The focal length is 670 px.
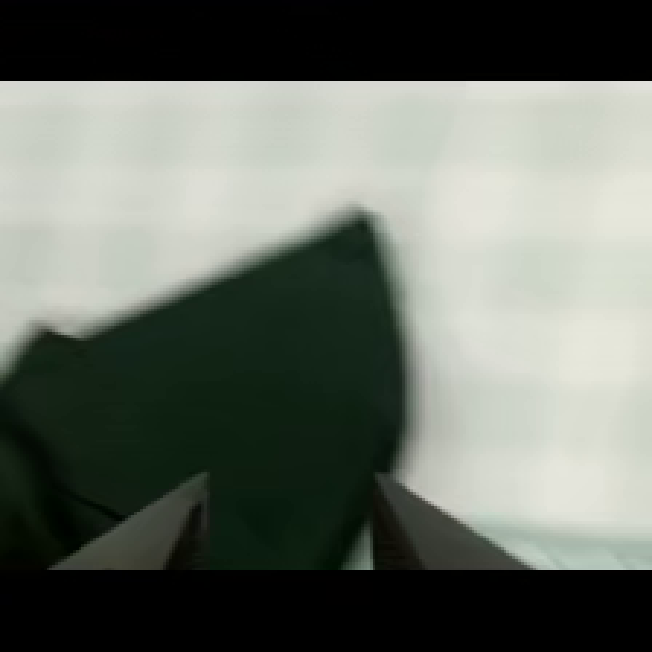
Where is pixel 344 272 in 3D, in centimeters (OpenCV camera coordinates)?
(3.7, -5.3, 39.5)

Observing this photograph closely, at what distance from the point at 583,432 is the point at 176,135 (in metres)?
0.30

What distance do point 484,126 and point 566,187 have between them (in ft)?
0.19

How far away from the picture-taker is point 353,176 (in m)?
0.40

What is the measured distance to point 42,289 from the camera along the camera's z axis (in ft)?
1.52

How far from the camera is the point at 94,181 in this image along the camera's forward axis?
1.486 feet

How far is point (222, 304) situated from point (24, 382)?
0.15 meters

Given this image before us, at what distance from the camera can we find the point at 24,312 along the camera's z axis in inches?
18.41

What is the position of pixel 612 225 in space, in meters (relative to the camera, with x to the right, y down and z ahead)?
(0.172, -0.072, 0.350)

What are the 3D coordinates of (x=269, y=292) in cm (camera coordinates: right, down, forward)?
(-0.8, -4.2, 40.5)

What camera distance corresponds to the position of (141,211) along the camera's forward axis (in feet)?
1.44

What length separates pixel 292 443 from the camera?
0.39 m

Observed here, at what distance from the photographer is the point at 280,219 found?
409mm

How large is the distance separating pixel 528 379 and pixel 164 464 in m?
0.22

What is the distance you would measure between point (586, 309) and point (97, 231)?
30.7cm

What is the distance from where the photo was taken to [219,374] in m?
0.41

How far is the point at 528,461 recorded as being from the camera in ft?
1.16

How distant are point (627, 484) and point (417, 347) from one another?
0.414 feet
